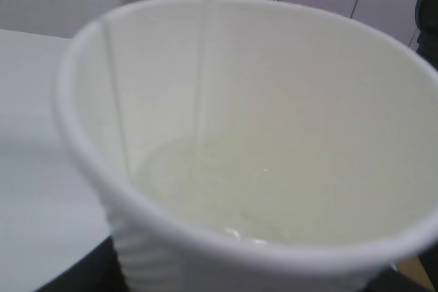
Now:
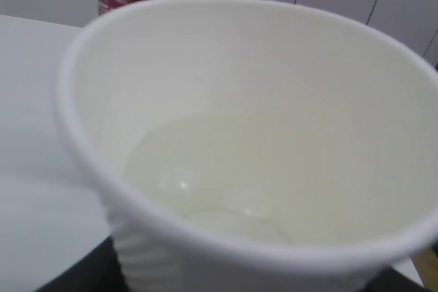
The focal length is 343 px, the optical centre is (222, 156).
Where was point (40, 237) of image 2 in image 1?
[20, 250]
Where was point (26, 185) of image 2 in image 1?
[5, 198]
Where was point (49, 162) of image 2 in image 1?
[29, 173]
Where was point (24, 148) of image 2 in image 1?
[3, 160]
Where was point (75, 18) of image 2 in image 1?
[55, 27]
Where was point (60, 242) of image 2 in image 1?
[40, 255]
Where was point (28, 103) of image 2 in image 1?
[7, 114]
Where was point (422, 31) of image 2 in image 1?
[401, 31]
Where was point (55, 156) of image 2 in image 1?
[35, 167]
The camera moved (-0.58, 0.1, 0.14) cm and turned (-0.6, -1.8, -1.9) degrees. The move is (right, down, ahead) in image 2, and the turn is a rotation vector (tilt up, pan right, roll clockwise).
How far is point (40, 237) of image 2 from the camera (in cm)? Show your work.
Match in image 1: (20, 250)
Lens distortion: small
With the camera's turn undone = (20, 250) rotated by (0.6, 1.8, 1.9) degrees = (32, 238)
Shift in x = 32 − 40 = -8 px, too small to triangulate
Depth by eye ≈ 21.5 cm
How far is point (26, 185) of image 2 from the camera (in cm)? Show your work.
Match in image 1: (5, 198)
Lens distortion: small
With the camera's turn undone = (5, 198) rotated by (0.6, 1.8, 1.9) degrees = (19, 187)
Shift in x = 19 − 26 = -7 px, too small to triangulate
Depth by eye ≈ 24.8 cm
